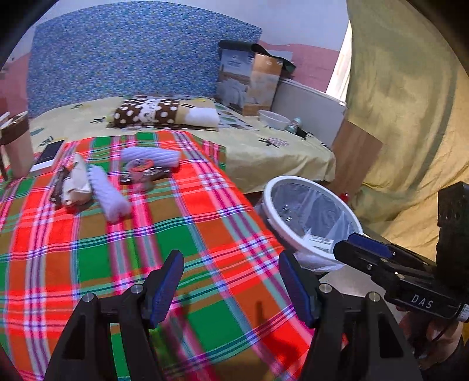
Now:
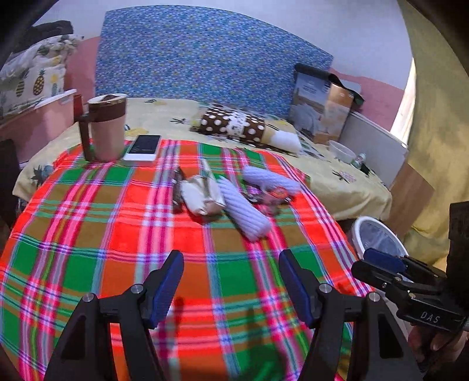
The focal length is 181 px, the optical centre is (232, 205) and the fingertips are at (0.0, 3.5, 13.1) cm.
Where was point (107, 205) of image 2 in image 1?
[14, 216]
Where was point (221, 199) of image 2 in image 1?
[87, 186]
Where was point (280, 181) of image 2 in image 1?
[155, 154]
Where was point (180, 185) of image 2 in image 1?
[62, 183]
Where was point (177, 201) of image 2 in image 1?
[56, 198]
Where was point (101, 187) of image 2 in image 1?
[13, 201]
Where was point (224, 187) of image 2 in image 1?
[90, 174]
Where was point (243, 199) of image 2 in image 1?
[105, 182]
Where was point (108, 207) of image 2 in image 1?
[15, 217]
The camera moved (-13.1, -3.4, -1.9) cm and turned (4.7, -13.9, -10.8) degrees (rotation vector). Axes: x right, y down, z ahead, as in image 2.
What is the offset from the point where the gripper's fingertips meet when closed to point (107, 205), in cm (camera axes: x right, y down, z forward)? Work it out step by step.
In image 1: (14, 216)
Lens distortion: too large to triangulate
Estimated depth ≈ 22.1 cm
Right of the camera ≈ -18.5 cm
Down from the camera ≈ 0.0 cm
Offset = (right, down, depth) - fingertips = (-18.5, 0.0, 22.1) - (0.0, 3.5, 13.1) = (-18.5, -3.5, 9.0) cm
Would closing now pinch that exact spot? no
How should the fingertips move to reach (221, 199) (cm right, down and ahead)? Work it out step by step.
In image 1: (87, 186)
Lens distortion: too large to triangulate
Estimated depth ≈ 25.4 cm
Right of the camera = (x - centre x) × depth / focal length = (221 - 232) × 25.4 / 181 = -1.5 cm
Down from the camera = (y - centre y) × depth / focal length = (199 - 205) × 25.4 / 181 = -0.8 cm
Offset = (right, down, depth) - fingertips = (-1.5, -0.8, 25.4) - (0.0, 3.5, 13.1) = (-1.5, -4.3, 12.3) cm
Would closing now pinch that exact spot? no
